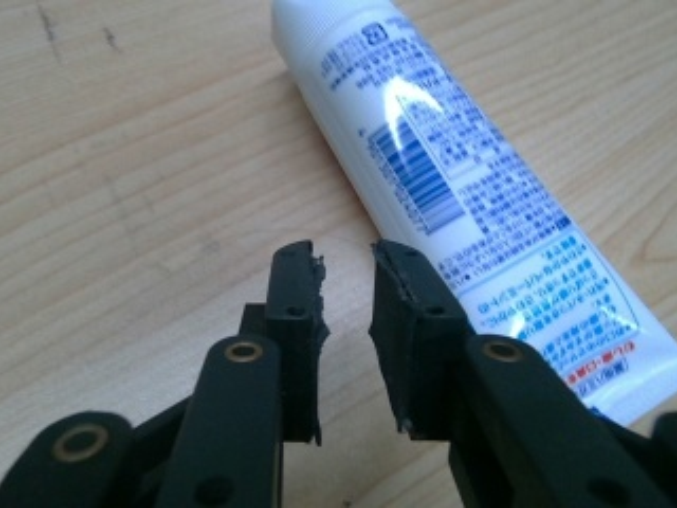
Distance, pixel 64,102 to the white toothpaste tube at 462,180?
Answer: approximately 14.1 centimeters
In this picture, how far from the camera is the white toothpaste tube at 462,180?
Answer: approximately 12.2 centimeters
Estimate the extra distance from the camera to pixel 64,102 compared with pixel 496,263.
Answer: approximately 3.9 centimeters
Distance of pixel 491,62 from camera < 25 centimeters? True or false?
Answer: true
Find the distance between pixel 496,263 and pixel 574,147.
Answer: approximately 7.9 centimeters
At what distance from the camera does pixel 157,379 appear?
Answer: approximately 12.1 centimeters
